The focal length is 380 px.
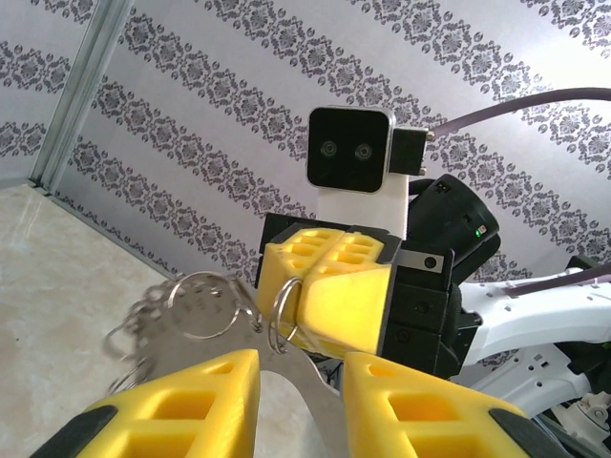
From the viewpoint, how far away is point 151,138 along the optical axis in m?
0.736

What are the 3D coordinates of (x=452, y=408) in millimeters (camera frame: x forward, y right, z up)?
(66, 27, -31)

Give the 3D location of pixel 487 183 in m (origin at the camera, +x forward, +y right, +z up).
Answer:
(0.662, 0.334, 0.086)

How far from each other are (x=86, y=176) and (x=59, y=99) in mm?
153

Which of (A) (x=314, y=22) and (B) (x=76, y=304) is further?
(A) (x=314, y=22)

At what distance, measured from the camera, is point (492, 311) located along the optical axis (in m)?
0.325

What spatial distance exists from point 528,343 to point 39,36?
2.610 ft

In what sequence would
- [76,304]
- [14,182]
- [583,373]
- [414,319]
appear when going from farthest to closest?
[14,182] → [76,304] → [583,373] → [414,319]

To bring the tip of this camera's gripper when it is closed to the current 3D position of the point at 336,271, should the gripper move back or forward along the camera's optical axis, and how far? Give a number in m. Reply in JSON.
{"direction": "forward", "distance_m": 0.038}

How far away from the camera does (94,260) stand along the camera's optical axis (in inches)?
24.93

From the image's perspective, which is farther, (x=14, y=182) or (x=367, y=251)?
(x=14, y=182)

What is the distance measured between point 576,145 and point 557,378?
425mm

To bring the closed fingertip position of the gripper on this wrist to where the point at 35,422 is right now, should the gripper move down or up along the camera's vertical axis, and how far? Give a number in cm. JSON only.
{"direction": "down", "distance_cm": 16.0}

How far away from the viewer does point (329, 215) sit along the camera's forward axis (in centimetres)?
21.0

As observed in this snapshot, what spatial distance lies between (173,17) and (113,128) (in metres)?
0.241

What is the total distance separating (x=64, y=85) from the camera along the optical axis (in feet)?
2.295

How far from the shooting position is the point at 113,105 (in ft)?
2.395

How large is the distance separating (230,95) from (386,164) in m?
0.573

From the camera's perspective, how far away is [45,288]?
524mm

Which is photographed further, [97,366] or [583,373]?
[97,366]

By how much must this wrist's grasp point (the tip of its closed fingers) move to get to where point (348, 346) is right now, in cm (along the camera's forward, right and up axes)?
(3.7, 1.7, -0.6)

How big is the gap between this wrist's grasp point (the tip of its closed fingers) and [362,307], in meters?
0.045

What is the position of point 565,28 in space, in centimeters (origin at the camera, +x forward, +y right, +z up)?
(58.6, 42.0, 32.2)

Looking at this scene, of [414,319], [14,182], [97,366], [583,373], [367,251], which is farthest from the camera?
[14,182]

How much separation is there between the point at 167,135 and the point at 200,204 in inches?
5.83

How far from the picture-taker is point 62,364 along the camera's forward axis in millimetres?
444

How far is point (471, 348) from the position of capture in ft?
1.032
